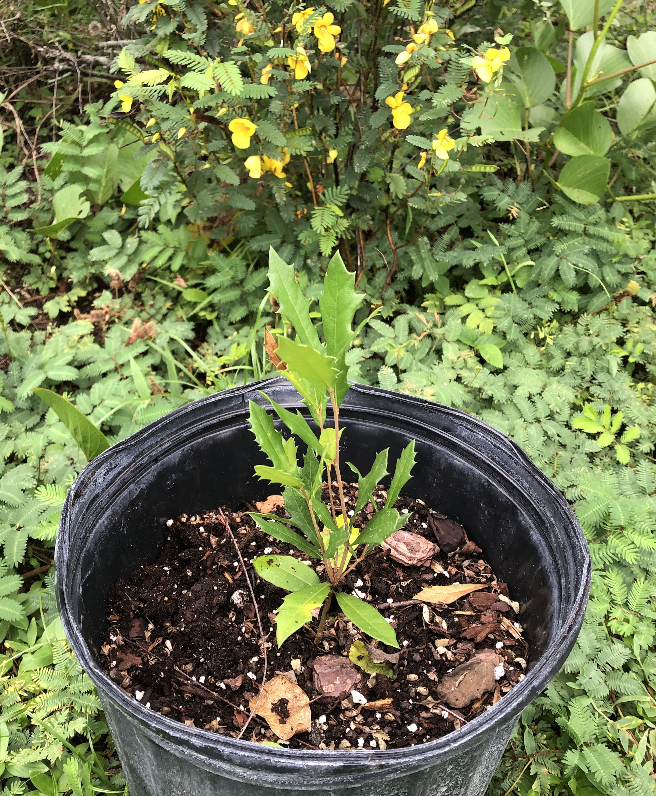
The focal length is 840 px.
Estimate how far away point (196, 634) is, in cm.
54.5
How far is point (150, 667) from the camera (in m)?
0.527
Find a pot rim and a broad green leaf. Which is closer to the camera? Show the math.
Pot rim: pixel (325, 755), depth: about 39.8 cm
Broad green leaf: pixel (338, 317), depth: about 44.3 cm
Comparison: 39.8 < 44.3
Answer: pot rim
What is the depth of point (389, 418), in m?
0.607
